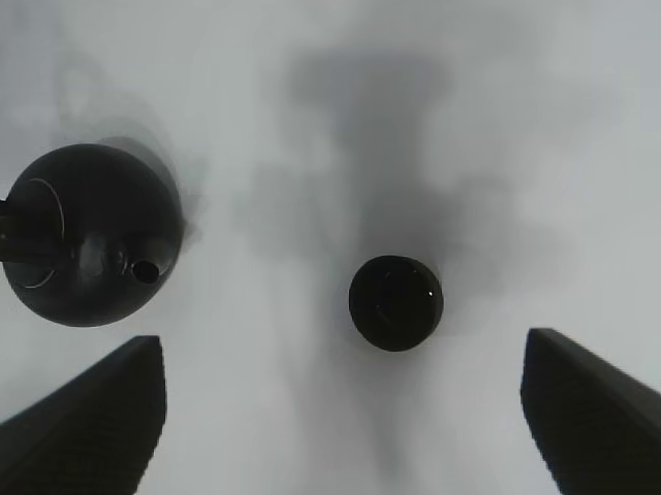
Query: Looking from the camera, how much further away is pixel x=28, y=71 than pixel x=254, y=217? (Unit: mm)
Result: 102 mm
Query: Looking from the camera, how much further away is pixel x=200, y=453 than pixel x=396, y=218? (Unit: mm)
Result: 58 mm
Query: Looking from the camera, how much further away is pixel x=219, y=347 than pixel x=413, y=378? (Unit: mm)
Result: 65 mm
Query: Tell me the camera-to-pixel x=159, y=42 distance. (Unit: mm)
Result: 400 mm
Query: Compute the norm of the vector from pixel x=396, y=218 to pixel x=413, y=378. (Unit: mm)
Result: 93 mm
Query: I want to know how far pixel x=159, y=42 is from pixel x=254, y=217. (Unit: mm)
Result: 164 mm
